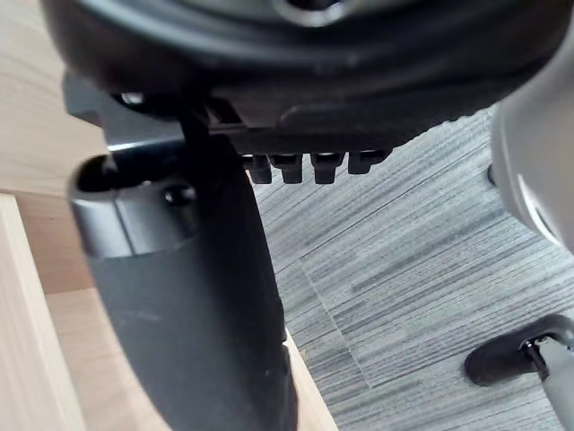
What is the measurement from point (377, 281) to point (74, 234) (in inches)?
23.39

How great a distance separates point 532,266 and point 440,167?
9.71 inches

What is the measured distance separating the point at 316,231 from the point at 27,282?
521 mm

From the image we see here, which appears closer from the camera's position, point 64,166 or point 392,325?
point 64,166

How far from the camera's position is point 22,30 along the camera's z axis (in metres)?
0.23

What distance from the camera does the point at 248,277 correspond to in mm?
61

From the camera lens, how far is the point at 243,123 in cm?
6.0

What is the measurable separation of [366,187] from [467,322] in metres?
0.34

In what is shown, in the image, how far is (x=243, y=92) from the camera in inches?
1.96

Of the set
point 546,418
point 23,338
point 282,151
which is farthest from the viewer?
point 546,418

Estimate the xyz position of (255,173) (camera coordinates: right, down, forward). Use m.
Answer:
(-0.016, -0.019, 0.114)

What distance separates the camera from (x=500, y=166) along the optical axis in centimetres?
22.5

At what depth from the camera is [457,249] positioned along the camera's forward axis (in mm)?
550

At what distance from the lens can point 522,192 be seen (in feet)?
0.66

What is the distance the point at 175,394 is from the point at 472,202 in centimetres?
62.4

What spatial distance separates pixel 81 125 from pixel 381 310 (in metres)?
0.62

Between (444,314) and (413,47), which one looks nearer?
(413,47)

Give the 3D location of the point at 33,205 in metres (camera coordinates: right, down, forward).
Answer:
(-0.356, -0.019, 0.369)

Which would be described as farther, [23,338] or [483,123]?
[483,123]

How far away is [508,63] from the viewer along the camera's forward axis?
0.05 m

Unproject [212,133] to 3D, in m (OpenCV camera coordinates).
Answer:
(-0.018, -0.019, 0.061)

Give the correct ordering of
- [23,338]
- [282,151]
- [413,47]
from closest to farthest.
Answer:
[413,47], [282,151], [23,338]

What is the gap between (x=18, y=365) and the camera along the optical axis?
0.30 meters
